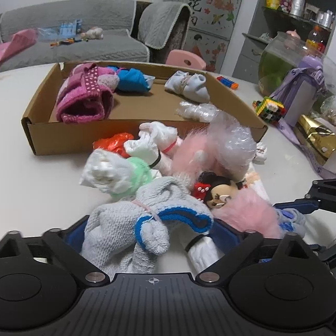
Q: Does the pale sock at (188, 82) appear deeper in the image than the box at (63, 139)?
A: yes
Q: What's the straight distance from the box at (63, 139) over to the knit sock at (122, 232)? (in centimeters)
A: 14.0 cm
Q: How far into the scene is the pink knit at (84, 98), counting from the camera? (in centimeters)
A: 17.4 cm
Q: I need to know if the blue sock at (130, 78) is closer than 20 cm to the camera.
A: no
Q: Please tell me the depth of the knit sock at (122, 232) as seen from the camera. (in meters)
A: 0.104 m
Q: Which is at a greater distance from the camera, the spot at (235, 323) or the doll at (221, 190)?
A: the doll at (221, 190)
